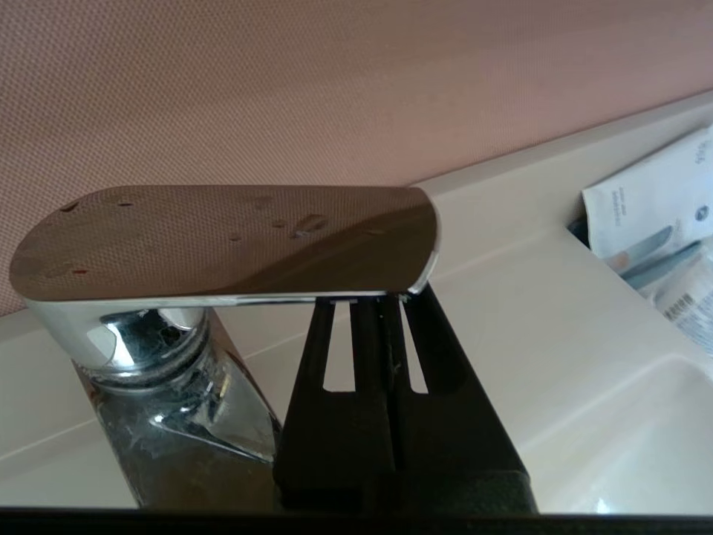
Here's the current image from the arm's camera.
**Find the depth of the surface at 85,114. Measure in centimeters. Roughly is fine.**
17

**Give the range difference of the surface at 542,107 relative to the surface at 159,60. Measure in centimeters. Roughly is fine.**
12

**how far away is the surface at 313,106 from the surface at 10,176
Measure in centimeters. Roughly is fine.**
13

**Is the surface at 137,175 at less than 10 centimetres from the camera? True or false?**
False.

